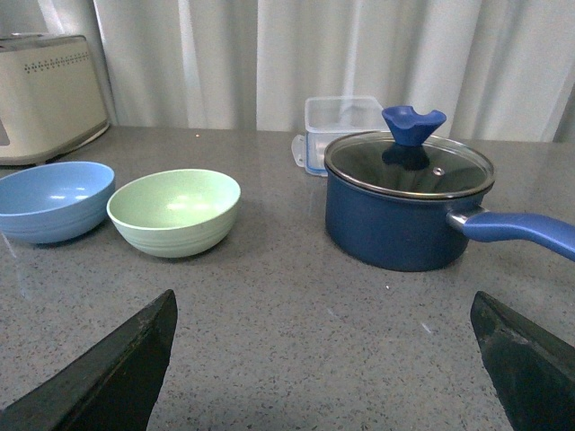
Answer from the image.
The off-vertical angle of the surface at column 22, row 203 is 34 degrees.
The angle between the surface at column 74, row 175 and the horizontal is 63 degrees.
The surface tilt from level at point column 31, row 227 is 72 degrees.
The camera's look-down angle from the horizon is 30 degrees.
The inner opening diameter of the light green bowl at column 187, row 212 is 5 inches.
